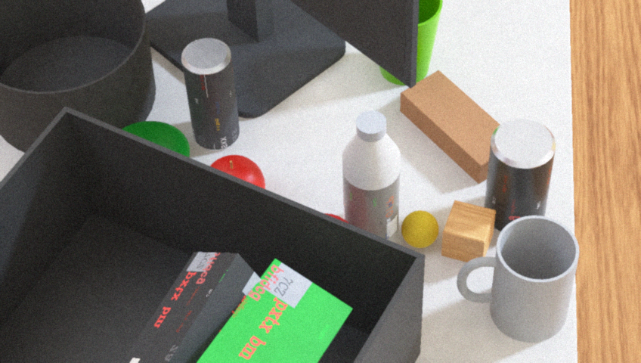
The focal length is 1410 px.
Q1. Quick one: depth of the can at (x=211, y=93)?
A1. 152 cm

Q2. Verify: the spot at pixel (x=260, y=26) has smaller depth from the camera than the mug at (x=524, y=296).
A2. no

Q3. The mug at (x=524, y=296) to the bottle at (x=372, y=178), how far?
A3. 19 cm

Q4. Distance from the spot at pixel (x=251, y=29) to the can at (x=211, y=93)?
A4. 19 cm

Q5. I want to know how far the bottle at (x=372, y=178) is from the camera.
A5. 141 cm

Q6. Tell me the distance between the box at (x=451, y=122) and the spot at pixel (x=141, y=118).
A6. 35 cm

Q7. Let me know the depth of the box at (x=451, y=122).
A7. 157 cm

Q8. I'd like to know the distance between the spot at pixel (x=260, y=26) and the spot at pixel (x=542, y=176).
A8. 42 cm

